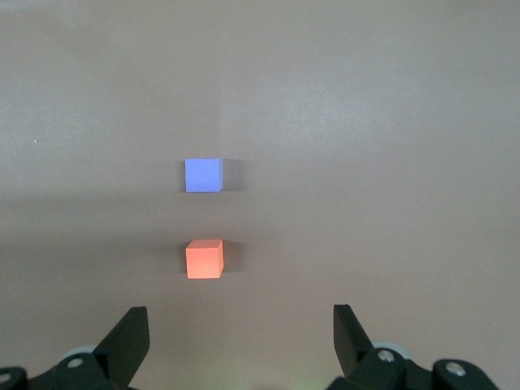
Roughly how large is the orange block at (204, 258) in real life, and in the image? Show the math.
Physical span ≈ 7.6 cm
Edge pixels: (204, 240), (204, 278)
Span in pixels = 278 − 240 = 38 px
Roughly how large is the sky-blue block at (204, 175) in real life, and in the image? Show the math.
Physical span ≈ 6.6 cm
Edge pixels: (185, 175), (222, 175)
Span in pixels = 222 − 185 = 37 px
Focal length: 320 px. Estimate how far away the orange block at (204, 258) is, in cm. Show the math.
Distance = focal length × physical span / span in pixels = 320 × 7.6 / 38 = 64.0 cm
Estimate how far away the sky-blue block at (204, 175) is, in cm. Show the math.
Distance = focal length × physical span / span in pixels = 320 × 6.6 / 37 = 57.1 cm
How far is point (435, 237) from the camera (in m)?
0.644
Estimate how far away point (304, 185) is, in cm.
63.2
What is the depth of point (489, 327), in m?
0.673
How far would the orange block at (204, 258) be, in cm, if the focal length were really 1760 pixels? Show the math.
Distance = focal length × physical span / span in pixels = 1760 × 7.6 / 38 = 352.0 cm
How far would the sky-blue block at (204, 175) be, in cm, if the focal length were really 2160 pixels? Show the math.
Distance = focal length × physical span / span in pixels = 2160 × 6.6 / 37 = 385.3 cm
